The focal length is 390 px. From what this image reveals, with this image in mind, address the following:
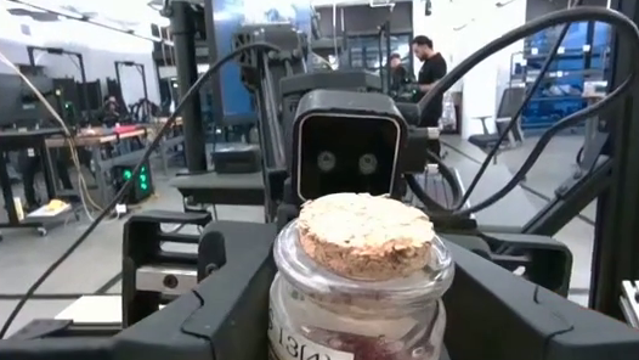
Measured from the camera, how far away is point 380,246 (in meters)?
0.074

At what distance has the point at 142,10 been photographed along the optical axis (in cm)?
441.7

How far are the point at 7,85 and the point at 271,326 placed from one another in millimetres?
4512

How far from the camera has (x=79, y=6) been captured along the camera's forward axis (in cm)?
424.6

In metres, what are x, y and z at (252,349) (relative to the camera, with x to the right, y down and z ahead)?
(-0.014, 0.035, 0.079)

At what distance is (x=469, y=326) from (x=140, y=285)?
13.7cm

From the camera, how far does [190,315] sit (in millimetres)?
64

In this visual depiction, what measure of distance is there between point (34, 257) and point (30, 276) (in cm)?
31.2

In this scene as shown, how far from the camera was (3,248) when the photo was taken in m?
2.786

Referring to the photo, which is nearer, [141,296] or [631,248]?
[141,296]

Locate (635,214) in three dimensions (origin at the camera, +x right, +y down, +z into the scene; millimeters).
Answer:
(307, 34, 385)

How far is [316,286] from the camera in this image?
74mm

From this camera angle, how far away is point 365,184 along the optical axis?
178mm

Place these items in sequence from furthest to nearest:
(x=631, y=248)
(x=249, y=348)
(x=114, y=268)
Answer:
(x=114, y=268) > (x=631, y=248) > (x=249, y=348)

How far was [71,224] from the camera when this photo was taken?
3200mm

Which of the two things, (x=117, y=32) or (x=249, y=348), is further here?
(x=117, y=32)

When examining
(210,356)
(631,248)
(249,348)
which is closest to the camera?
(210,356)

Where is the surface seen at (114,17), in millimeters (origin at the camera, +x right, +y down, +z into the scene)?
(-2310, -1828, 4355)

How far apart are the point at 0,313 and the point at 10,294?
188 mm

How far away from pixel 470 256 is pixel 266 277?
0.047 meters

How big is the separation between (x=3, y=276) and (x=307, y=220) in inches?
122.32

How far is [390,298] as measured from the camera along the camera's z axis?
0.072 meters

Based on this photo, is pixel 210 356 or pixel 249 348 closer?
pixel 210 356
